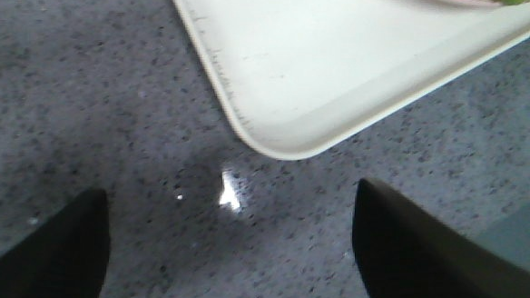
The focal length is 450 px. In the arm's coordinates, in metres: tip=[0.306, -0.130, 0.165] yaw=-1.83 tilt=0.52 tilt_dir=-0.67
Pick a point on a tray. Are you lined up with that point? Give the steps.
Tray: pixel (313, 46)
Going straight down, the gripper lands at: (181, 183)
Error right in the image ≈ 0.065 m
Error up in the image ≈ 0.067 m
Image right, in the arm's axes = (cos(yaw), sin(yaw)) = (cos(-1.83), sin(-1.83)) = (-0.256, -0.967)
Image up, in the arm's axes = (-sin(yaw), cos(yaw)) = (0.967, -0.256)
Move = error right × image right + error up × image up = 0.065 × (-0.256, -0.967) + 0.067 × (0.967, -0.256) = (0.048, -0.080) m
Goal = tip + move = (0.306, -0.130) + (0.048, -0.080) = (0.354, -0.210) m
Length of the move = √(0.048² + (-0.080)²) = 0.093 m
Lined up (within 0.02 m)? 0.093 ≥ 0.02, so no
